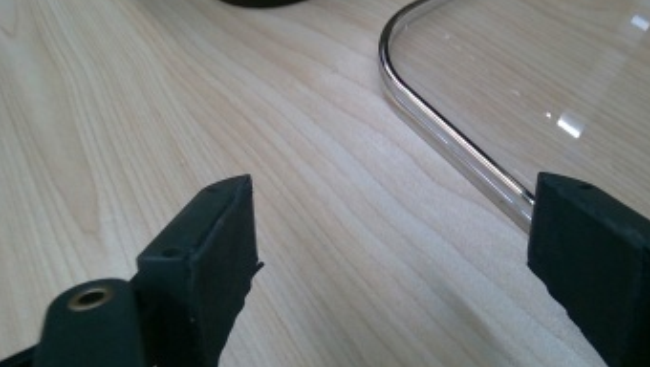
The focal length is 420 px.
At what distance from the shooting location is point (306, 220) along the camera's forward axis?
14.7 cm

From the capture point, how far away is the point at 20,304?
0.14 m

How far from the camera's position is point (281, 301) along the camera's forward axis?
0.438 feet

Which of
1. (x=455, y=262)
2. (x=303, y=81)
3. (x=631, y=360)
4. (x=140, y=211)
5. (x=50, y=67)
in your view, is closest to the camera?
(x=631, y=360)

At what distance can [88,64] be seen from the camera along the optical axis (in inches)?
8.10

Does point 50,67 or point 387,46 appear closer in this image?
point 387,46

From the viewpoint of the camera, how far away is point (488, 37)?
183 millimetres

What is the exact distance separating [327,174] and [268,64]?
0.223 feet

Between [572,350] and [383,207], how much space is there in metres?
0.07

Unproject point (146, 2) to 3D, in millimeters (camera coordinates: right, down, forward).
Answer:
(-96, -97, 227)

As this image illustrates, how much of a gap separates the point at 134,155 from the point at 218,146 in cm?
3.4

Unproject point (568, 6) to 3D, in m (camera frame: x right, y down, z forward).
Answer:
(0.117, -0.085, 0.187)

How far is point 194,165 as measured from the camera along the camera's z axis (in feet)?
0.54

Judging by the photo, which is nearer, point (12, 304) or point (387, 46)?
point (12, 304)

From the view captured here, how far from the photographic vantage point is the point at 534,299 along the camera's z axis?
0.403 ft

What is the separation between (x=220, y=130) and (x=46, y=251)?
0.243ft

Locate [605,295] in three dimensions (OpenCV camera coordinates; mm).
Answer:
(49, 20, 70)

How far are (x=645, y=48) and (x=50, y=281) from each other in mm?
250

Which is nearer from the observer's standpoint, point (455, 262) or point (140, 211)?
point (455, 262)

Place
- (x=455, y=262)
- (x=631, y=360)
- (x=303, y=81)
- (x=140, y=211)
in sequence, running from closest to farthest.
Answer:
(x=631, y=360)
(x=455, y=262)
(x=140, y=211)
(x=303, y=81)

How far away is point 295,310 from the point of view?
0.431ft

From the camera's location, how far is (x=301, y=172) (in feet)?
0.52

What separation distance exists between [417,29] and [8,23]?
21.6 cm
